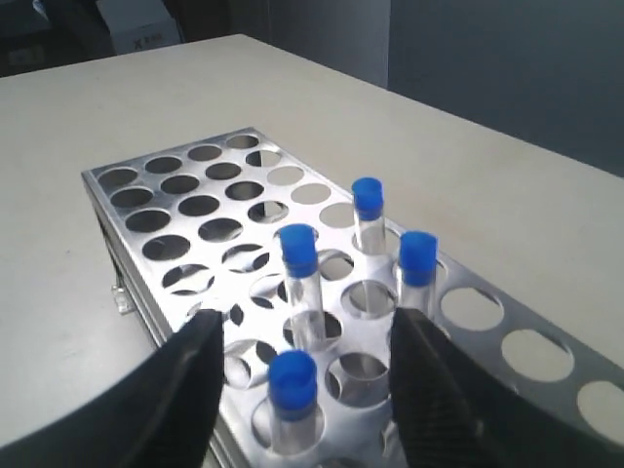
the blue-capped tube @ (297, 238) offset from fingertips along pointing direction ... 4 centimetres
